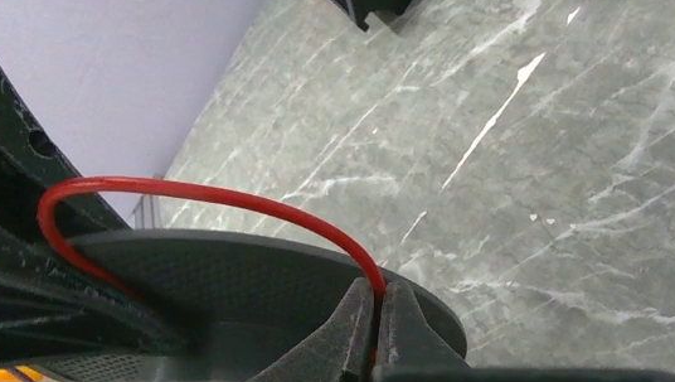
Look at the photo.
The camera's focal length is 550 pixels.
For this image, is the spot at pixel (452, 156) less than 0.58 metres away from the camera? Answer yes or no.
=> yes
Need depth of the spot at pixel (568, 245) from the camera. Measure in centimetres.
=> 24.4 centimetres
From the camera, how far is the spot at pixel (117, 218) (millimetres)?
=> 197 millimetres
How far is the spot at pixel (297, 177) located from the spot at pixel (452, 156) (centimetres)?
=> 18.9 centimetres
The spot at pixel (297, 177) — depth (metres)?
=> 0.491 metres
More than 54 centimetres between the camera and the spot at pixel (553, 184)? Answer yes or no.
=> no
